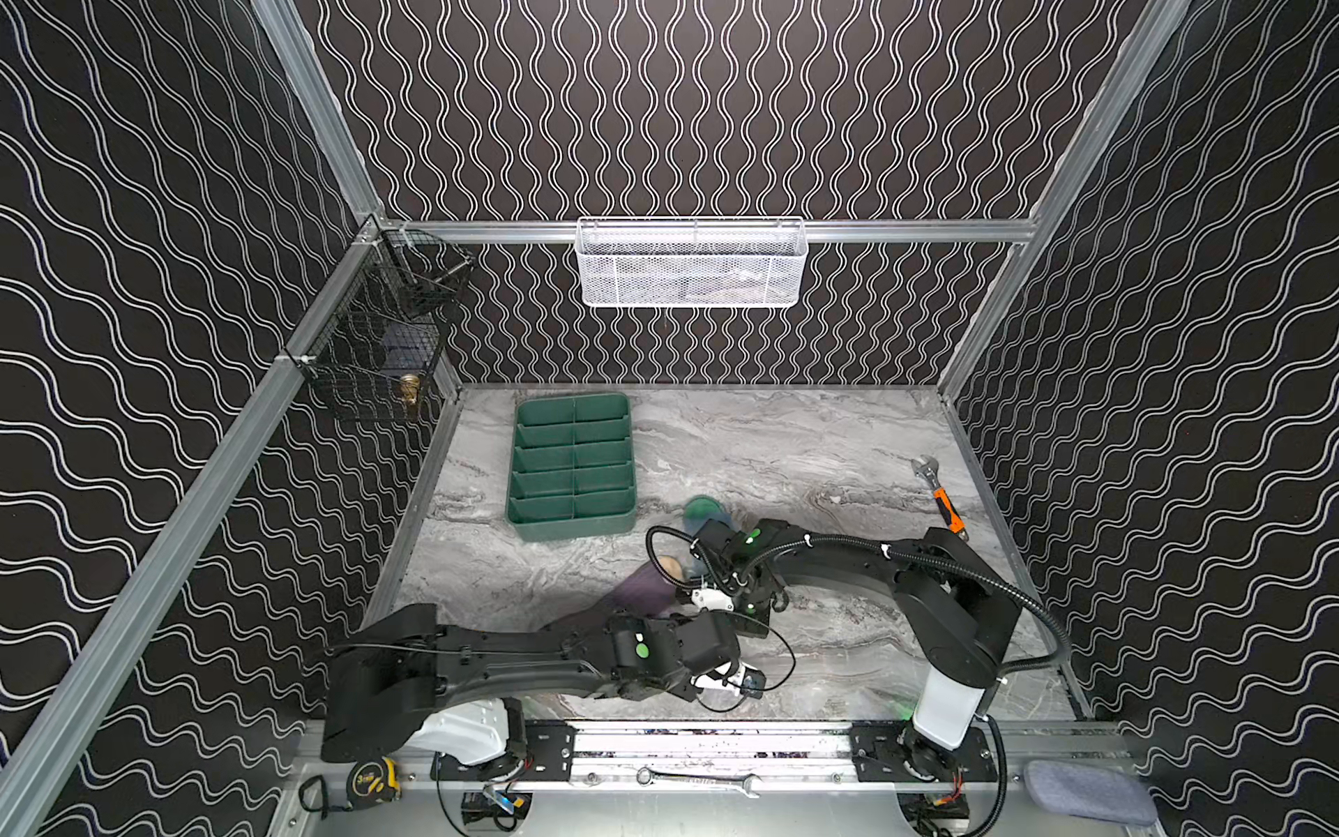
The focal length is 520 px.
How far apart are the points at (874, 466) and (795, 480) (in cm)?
17.4
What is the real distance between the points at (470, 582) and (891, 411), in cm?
95.7
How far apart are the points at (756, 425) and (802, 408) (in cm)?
12.2
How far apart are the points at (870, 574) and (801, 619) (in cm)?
40.1
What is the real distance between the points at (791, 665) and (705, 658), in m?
0.100
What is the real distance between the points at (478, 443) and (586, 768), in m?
0.677
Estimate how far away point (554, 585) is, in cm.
93.0
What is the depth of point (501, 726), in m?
0.649
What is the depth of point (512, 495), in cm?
93.9
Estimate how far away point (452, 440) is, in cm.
113.7
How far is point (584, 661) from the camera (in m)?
0.516
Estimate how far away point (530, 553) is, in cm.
95.6
